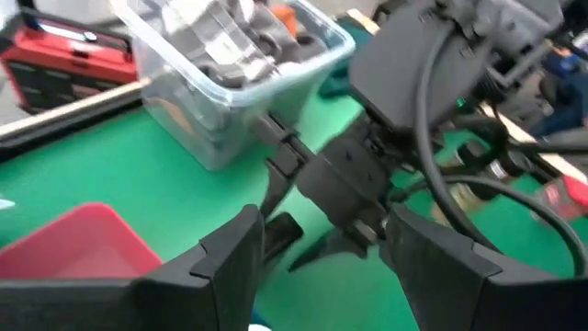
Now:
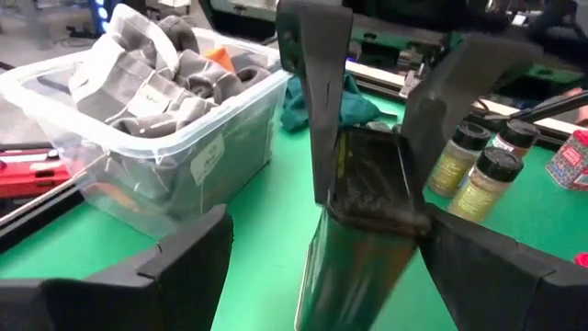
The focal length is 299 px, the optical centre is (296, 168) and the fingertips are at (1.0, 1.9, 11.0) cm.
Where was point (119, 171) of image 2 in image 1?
[189, 100]
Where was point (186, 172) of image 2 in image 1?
[240, 116]
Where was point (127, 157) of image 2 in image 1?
[204, 96]
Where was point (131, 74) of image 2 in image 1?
[215, 20]
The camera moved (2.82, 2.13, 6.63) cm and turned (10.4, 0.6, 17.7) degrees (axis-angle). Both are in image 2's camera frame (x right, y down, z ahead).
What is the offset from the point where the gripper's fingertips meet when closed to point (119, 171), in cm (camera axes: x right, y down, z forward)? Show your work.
Match in image 1: (189, 100)
Lens distortion: small
Without the rotation = (189, 100) rotated by (-10.4, -0.6, -17.7) degrees = (180, 190)
Parallax in x = 180 - 119 = 61 px
Pixels from centre = 180 - 296 = -116 px
Depth = (focal length × move right - pixels from centre × move ahead) / parallax = (299 × 2.82 - (-116) × 6.63) / 61 = (843.18 - (-769.08)) / 61 = 1612.26 / 61 = 26.4 cm
Right of the camera ≈ -15.8 cm
Down from the camera ≈ 0.3 cm
From the fingertips = (right, down, depth) - fingertips = (-15.8, 0.3, 26.4) - (1.0, 1.9, 11.0) = (-16.8, -1.6, 15.4) cm
Would the fingertips close on that exact spot? no
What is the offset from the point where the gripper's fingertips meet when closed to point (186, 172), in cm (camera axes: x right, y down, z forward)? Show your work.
Match in image 1: (240, 116)
Lens distortion: small
Without the rotation = (240, 116) rotated by (-10.4, -0.6, -17.7) degrees = (233, 190)
Parallax in x = 233 - 186 = 47 px
Pixels from centre = 233 - 296 = -63 px
Depth = (focal length × move right - pixels from centre × move ahead) / parallax = (299 × 2.82 - (-63) × 6.63) / 47 = (843.18 - (-417.69)) / 47 = 1260.87 / 47 = 26.8 cm
Right of the camera = (x - centre x) × depth / focal length = (186 - 296) × 26.8 / 299 = -9.9 cm
Down from the camera = (y - centre y) × depth / focal length = (172 - 168) × 26.8 / 299 = 0.4 cm
From the fingertips = (right, down, depth) - fingertips = (-9.9, 0.4, 26.8) - (1.0, 1.9, 11.0) = (-10.9, -1.5, 15.8) cm
Would the fingertips close on that exact spot? no
